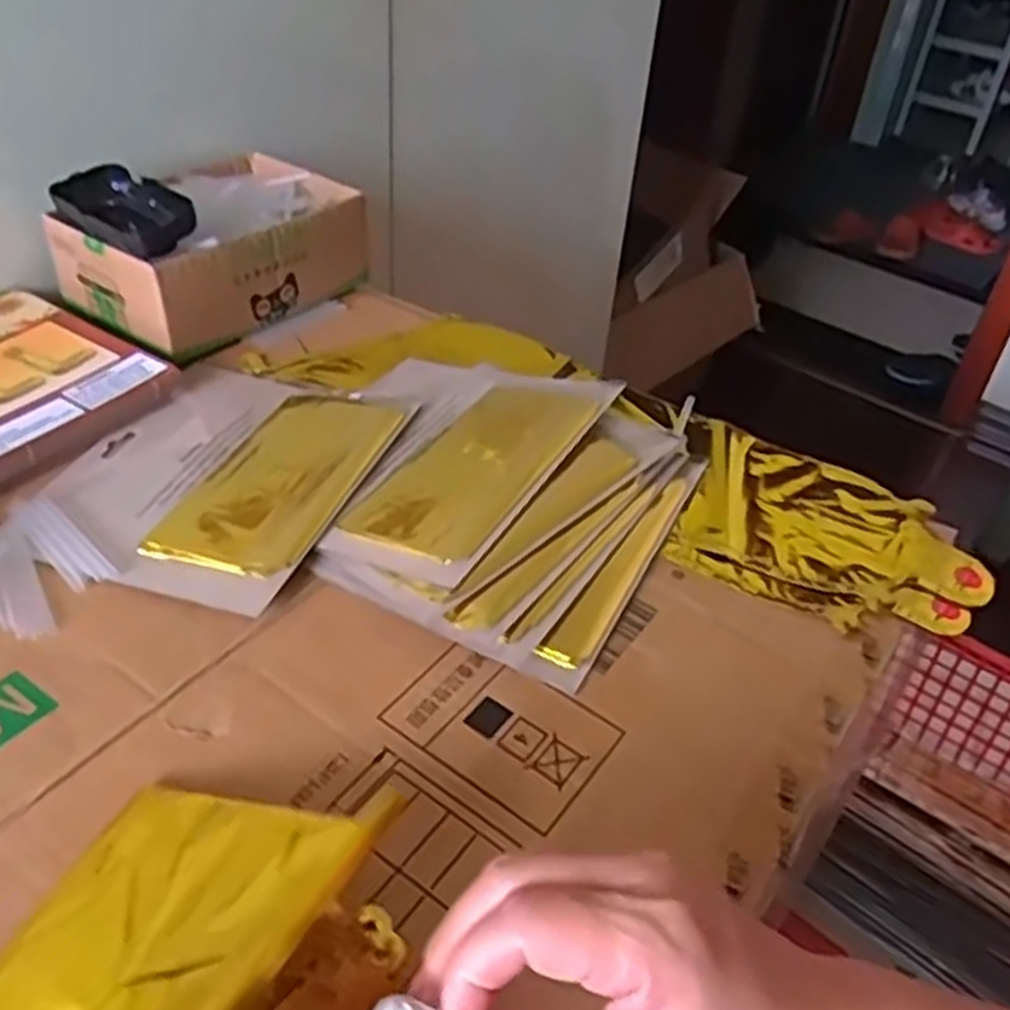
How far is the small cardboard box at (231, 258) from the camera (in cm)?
65.9
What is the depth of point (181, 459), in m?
0.515
